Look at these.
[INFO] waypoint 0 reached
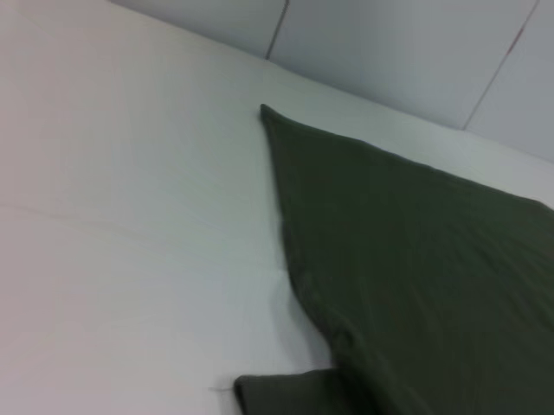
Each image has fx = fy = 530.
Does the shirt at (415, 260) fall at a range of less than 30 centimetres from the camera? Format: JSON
{"estimate": false}
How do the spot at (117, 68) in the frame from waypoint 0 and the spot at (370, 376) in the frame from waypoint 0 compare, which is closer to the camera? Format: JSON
{"estimate": "spot at (370, 376) in the frame from waypoint 0"}
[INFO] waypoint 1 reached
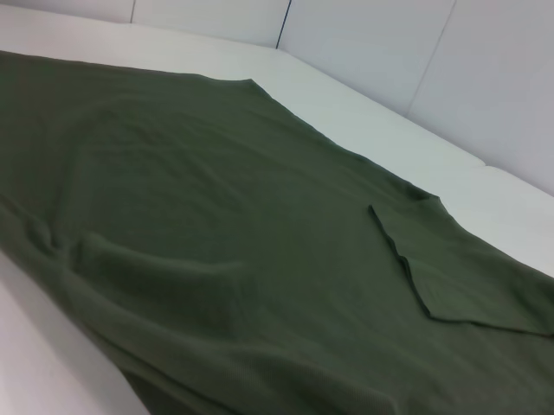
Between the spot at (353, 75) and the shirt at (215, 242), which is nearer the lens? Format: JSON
{"estimate": "shirt at (215, 242)"}
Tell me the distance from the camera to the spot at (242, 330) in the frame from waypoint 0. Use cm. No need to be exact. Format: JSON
{"estimate_cm": 30}
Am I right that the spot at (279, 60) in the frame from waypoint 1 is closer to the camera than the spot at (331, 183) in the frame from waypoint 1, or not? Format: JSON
{"estimate": false}
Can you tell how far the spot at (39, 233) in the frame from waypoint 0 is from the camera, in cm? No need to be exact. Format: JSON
{"estimate_cm": 30}
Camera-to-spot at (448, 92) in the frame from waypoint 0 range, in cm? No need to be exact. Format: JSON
{"estimate_cm": 92}
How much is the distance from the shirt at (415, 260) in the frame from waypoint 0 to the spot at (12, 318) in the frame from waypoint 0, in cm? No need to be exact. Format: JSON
{"estimate_cm": 32}
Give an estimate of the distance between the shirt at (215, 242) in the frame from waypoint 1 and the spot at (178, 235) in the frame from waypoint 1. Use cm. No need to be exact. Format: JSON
{"estimate_cm": 3}
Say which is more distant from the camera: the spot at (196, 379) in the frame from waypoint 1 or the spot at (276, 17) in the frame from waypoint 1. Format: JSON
{"estimate": "spot at (276, 17) in the frame from waypoint 1"}
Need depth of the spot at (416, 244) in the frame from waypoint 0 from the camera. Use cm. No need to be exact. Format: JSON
{"estimate_cm": 48}
